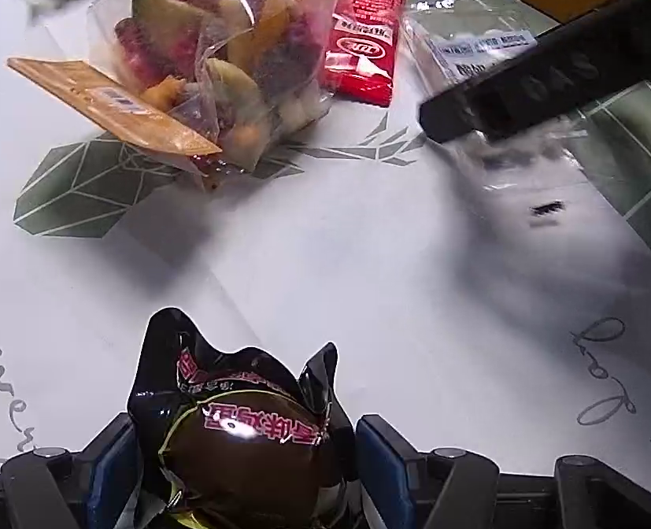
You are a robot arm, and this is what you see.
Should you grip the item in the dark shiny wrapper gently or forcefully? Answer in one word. Gently
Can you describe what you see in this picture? My gripper's jaws are on either side of a dark, shiny wrapped item with pink lettering, on a white surface with green geometric designs, with a clear bag of colorful pieces, a red packet and other packaging further back.
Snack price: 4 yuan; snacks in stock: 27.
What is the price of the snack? 4 yuan
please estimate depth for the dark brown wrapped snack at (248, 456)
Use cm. About 11.9 cm.
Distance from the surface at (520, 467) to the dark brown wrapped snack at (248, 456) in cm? It comes to 9.3 cm.
